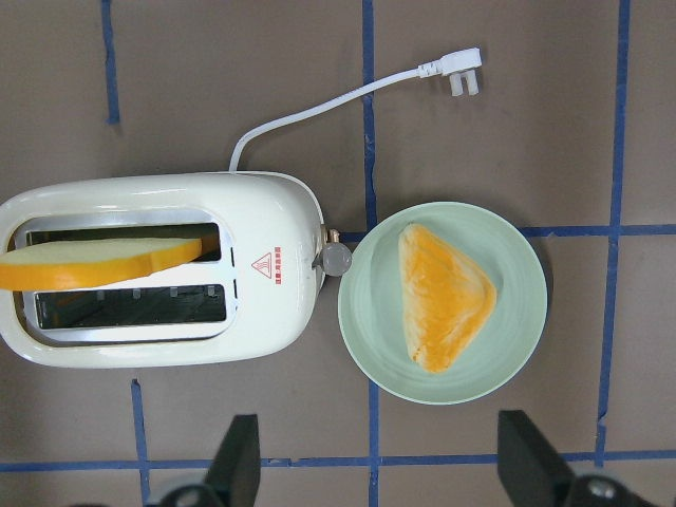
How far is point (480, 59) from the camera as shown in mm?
431

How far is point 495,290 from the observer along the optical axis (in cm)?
45.9

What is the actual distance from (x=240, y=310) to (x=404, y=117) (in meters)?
0.246

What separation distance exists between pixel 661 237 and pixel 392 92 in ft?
0.969

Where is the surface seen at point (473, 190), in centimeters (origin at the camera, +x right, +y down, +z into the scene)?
(12.8, -6.0, 47.0)

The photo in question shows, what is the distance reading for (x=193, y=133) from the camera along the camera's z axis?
466 mm

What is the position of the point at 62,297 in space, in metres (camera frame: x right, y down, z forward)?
(-0.196, 0.031, 0.347)

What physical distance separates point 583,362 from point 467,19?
0.351 meters

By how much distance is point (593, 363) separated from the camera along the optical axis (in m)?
0.494

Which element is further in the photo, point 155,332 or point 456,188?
point 456,188

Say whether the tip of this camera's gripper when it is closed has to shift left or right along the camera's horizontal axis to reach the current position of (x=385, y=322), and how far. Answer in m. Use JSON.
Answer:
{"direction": "right", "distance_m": 0.032}

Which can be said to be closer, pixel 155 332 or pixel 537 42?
pixel 155 332

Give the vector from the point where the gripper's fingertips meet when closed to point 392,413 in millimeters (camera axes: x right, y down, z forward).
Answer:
(42, 107, 345)

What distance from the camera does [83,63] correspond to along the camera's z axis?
458mm

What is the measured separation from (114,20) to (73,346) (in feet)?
0.999

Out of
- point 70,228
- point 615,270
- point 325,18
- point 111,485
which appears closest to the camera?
point 70,228

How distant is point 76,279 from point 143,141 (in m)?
0.249

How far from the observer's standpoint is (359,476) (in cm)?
51.6

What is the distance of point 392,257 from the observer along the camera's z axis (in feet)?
1.549

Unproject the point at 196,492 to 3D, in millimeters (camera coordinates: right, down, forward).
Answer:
(-31, 52, 106)

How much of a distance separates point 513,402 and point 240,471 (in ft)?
1.446

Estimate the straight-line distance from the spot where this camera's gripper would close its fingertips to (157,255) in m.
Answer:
0.186

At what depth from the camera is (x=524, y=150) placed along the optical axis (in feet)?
1.521

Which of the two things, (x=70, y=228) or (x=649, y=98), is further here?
(x=649, y=98)

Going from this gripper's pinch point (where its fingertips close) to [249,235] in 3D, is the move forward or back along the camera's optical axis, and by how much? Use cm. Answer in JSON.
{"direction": "forward", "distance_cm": 15.9}

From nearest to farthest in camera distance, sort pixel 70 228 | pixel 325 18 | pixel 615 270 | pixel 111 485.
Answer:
pixel 70 228, pixel 325 18, pixel 615 270, pixel 111 485

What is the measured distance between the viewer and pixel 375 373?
0.476m
